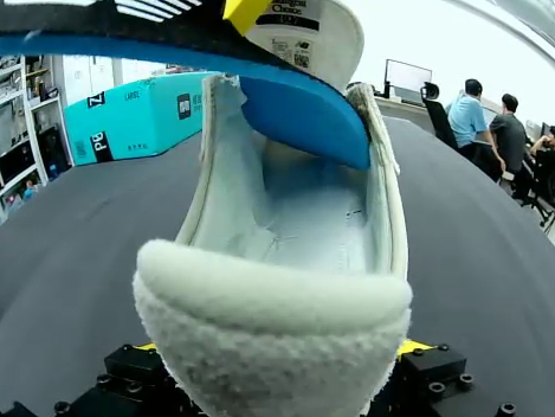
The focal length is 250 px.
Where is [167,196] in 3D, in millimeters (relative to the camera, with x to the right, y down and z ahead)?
(-136, -18, 288)

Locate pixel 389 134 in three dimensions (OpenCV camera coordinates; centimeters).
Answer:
(29.7, -20.7, 60.6)

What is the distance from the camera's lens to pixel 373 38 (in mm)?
2381

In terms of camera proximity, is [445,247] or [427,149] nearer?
[445,247]

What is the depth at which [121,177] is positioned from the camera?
36.3 cm

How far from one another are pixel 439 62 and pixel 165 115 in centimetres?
341.2

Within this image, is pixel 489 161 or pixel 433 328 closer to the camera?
pixel 433 328

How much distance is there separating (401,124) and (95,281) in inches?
36.30

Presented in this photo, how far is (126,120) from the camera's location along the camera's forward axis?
404mm

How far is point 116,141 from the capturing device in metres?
0.429

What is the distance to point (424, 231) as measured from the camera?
0.733 feet

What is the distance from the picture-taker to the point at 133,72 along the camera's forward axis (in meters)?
2.664

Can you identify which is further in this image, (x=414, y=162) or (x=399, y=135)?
(x=399, y=135)

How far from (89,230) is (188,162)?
200 mm

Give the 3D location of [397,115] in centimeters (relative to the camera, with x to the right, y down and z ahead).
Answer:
(129.3, -106.4, 241.1)

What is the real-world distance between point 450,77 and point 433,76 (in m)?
0.254

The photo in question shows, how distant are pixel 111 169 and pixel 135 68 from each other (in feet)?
11.110

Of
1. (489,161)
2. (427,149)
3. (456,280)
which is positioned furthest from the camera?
(489,161)

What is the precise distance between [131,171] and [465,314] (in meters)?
0.485

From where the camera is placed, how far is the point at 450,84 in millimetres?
2398

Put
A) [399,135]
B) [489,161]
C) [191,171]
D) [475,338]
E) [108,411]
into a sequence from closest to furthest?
[108,411], [475,338], [191,171], [399,135], [489,161]

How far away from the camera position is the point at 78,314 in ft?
0.437

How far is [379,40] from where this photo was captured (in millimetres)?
2380
